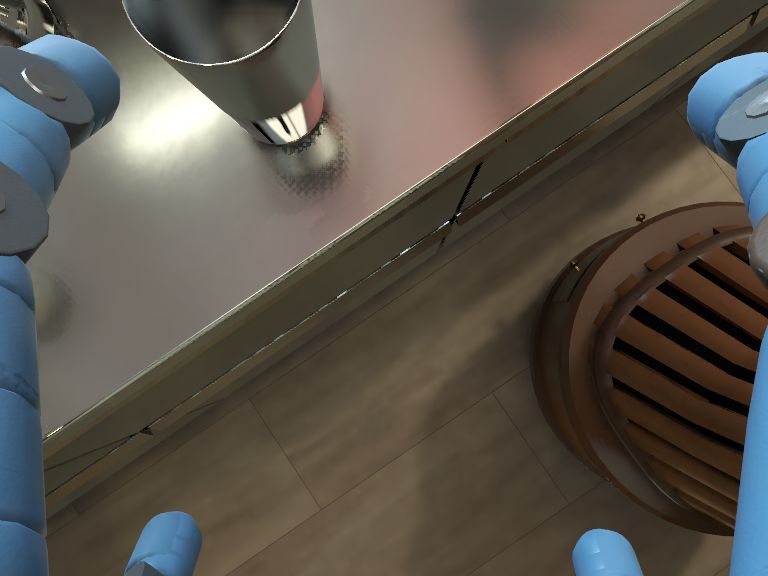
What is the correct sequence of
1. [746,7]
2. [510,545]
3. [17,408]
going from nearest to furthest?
[17,408] < [746,7] < [510,545]

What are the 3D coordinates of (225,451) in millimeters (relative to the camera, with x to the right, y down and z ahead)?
(-364, 375, 1285)

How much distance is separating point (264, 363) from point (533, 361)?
575 millimetres

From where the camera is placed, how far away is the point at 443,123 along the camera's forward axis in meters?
0.386

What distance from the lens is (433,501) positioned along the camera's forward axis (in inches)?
49.73

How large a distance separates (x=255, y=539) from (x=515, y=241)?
2.962 feet

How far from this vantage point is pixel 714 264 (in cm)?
94.8

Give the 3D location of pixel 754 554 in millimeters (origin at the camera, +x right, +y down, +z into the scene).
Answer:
(36, 26, 55)

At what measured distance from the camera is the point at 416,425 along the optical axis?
1276mm

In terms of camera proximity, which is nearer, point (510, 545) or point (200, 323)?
point (200, 323)

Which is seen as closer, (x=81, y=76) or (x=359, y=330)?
(x=81, y=76)

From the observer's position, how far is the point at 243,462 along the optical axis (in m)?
1.282

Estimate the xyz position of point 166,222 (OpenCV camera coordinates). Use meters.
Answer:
(-0.150, -0.045, 0.387)

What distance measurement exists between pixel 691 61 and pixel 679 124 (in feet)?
1.438

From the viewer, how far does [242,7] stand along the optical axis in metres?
0.333

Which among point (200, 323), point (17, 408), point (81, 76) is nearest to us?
point (17, 408)

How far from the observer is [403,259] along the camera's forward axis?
90.7 cm

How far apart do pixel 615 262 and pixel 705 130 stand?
955 mm

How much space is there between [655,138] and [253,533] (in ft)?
4.257

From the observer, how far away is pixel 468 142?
384mm

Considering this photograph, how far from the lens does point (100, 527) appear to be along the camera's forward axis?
1.282 meters

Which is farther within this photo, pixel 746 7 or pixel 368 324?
pixel 368 324

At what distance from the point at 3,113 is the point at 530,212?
4.212 feet
